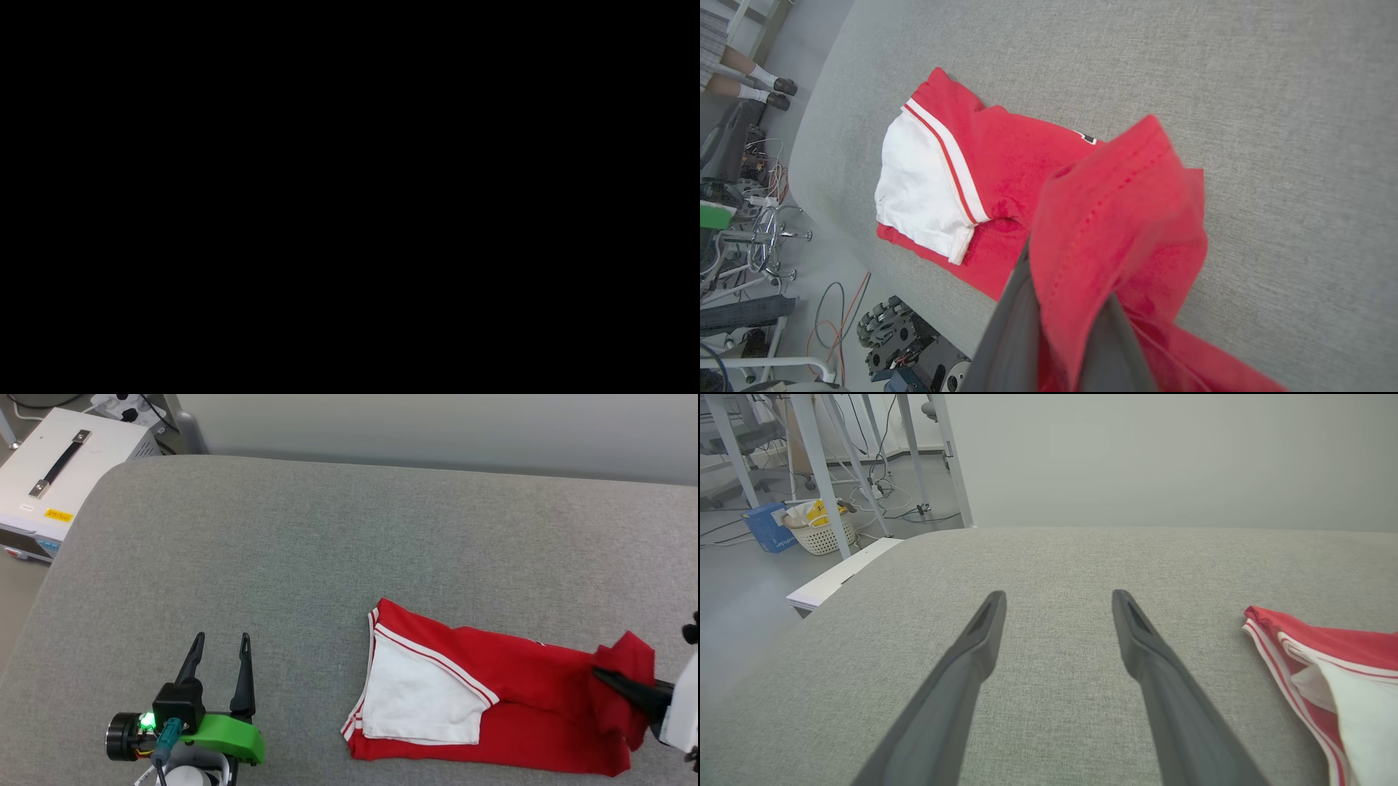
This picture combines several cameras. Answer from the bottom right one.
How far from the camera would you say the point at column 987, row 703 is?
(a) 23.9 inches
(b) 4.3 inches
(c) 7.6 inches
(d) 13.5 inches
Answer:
(c) 7.6 inches
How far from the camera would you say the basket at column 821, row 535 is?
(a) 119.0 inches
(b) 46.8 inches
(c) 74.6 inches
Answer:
(b) 46.8 inches
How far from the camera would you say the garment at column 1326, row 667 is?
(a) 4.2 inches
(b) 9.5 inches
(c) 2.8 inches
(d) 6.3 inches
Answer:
(d) 6.3 inches
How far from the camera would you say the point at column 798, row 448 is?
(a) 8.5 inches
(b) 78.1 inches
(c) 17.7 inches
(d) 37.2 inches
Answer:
(b) 78.1 inches
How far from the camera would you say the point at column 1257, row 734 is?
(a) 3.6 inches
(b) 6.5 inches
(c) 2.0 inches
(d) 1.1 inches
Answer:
(b) 6.5 inches
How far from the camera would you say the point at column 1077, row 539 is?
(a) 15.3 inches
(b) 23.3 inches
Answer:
(a) 15.3 inches
